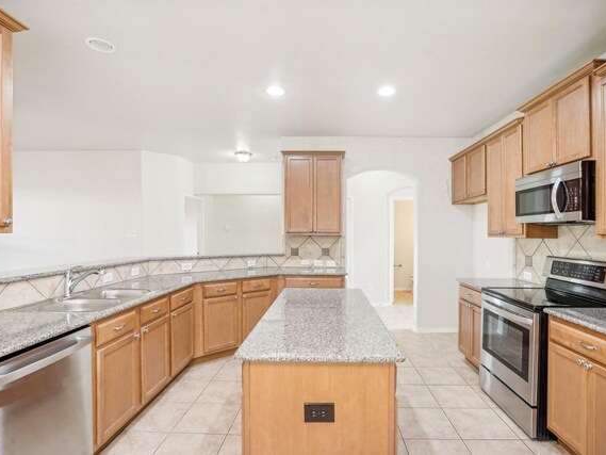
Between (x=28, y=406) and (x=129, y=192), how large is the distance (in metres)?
4.04

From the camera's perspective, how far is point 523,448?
2.00 metres

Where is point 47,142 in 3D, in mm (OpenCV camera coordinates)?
(-3587, -1197, 4591)

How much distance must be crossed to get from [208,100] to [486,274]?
3.72 m

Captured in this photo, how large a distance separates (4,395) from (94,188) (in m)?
4.34

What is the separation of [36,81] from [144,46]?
1293 mm

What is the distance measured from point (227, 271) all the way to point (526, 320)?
303 cm

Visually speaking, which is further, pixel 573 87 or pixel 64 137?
pixel 64 137

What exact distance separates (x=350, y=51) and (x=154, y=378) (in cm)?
287

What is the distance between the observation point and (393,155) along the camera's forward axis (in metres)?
4.26

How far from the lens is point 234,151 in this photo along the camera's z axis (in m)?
5.08

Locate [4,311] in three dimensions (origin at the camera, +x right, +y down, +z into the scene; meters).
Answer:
(-1.78, 0.50, 1.95)

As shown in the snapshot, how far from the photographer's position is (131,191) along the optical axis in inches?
198

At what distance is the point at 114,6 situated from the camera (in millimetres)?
1851

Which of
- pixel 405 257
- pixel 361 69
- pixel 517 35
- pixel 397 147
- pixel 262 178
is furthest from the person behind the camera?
pixel 405 257

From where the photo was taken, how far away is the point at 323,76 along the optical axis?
2.60m

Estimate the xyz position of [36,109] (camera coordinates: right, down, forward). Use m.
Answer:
(-2.77, -1.23, 3.41)

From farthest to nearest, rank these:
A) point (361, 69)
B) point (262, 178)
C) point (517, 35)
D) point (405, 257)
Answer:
point (405, 257), point (262, 178), point (361, 69), point (517, 35)

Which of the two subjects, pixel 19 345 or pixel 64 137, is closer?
pixel 19 345

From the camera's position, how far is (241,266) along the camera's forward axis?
4.13 metres

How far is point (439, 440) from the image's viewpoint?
6.85 ft

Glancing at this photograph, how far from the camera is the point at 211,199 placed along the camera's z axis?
6.36 m

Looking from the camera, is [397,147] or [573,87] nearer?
[573,87]
